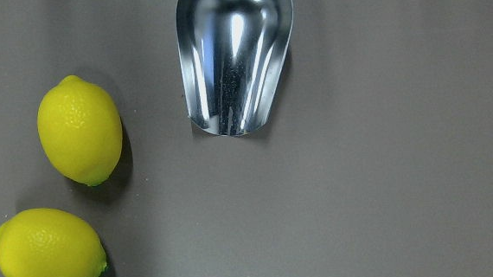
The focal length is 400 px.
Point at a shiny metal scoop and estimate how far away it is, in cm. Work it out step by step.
Location: (234, 12)
Endpoints: (178, 39), (288, 39)
Apparent span = 288 - 178 = 110 px
Real span ≈ 9.4 cm
Distance = focal length * real span / apparent span = 400 * 9.4 / 110 = 34.2 cm
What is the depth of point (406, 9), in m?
0.370
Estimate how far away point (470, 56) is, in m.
0.370
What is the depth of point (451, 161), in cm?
37.0
